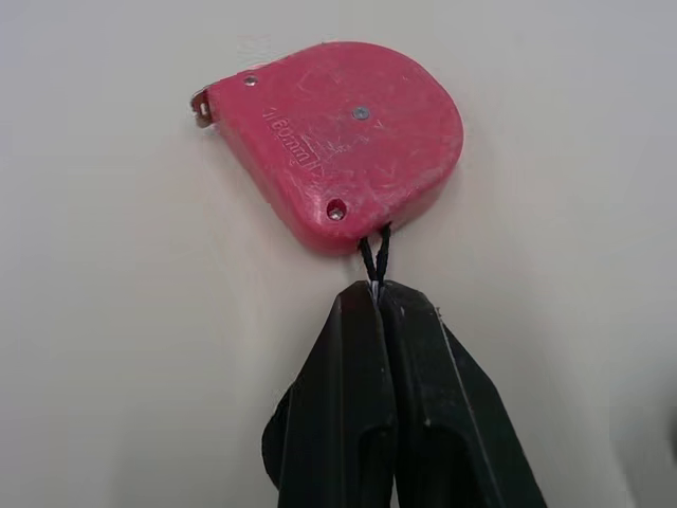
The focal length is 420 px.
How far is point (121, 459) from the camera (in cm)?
8.9
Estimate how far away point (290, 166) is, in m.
0.096
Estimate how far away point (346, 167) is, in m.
0.096
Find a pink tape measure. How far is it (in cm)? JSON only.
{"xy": [340, 138], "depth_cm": 9.9}
